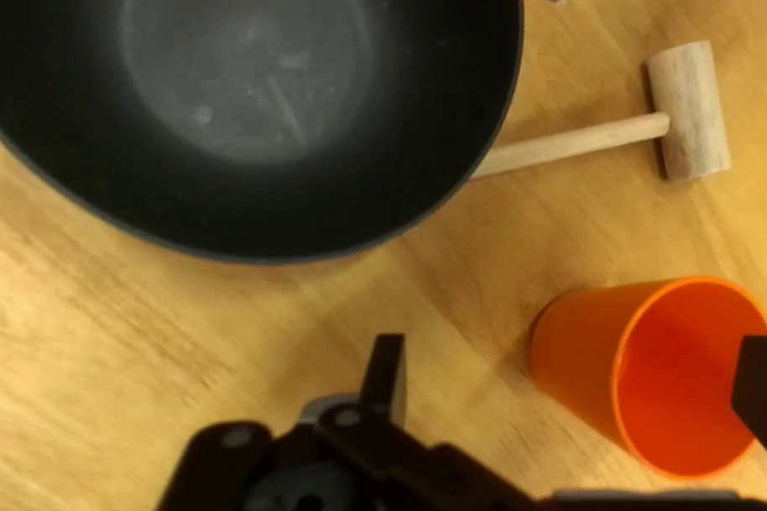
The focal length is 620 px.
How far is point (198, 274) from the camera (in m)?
0.240
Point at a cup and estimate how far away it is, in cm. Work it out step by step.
Location: (582, 347)
Edge pixels: (631, 452), (658, 281)
Span in pixels = √((658 - 631)² + (452 - 281)²) = 173 px
Physical span ≈ 6.6 cm
Depth = focal length · physical span / span in pixels = 620 · 6.6 / 173 = 23.7 cm
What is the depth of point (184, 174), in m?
0.227
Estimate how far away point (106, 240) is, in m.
0.228
